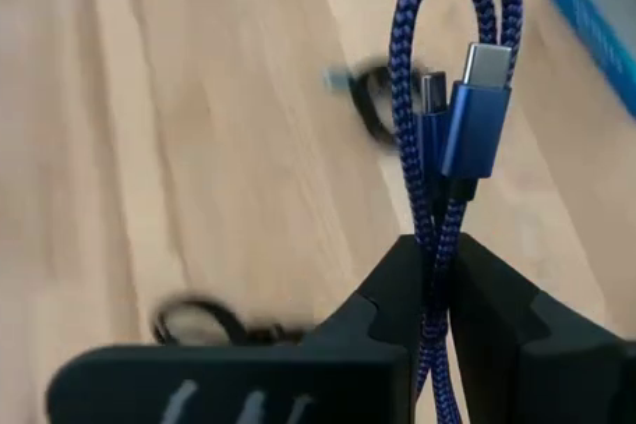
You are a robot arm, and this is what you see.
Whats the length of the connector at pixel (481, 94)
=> approximately 1.1 in
